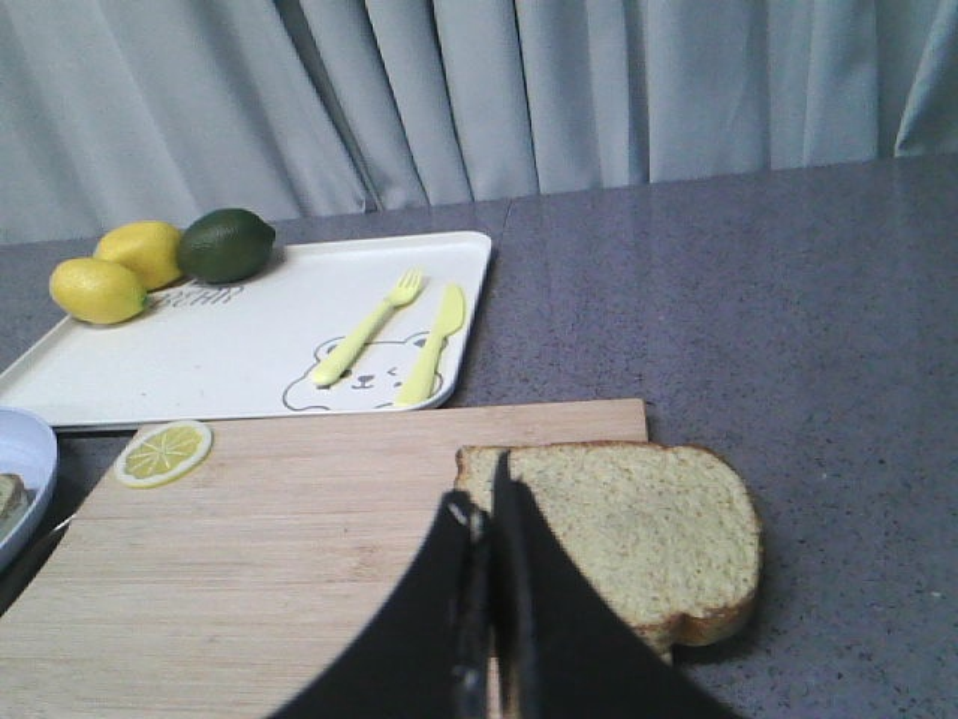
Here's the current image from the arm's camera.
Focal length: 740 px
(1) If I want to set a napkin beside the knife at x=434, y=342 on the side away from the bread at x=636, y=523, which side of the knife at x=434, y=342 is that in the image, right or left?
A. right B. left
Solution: B
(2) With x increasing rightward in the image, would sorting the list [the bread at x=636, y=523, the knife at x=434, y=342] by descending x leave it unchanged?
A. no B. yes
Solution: B
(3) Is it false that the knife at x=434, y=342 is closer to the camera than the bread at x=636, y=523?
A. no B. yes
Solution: B
